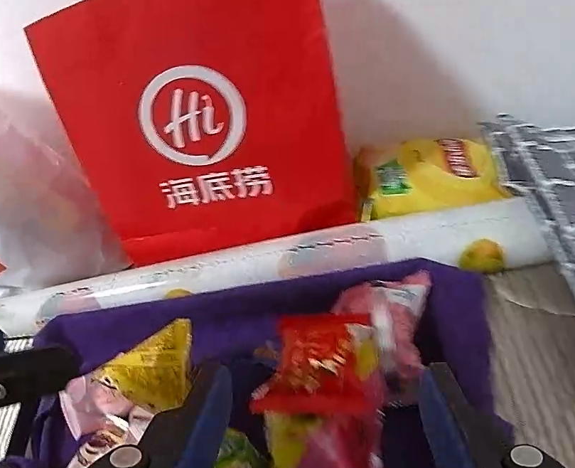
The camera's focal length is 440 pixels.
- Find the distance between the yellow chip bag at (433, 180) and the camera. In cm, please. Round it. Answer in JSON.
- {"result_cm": 38}
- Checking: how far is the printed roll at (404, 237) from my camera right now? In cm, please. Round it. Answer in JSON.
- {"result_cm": 33}
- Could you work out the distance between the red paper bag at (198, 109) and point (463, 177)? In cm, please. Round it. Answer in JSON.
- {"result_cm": 24}
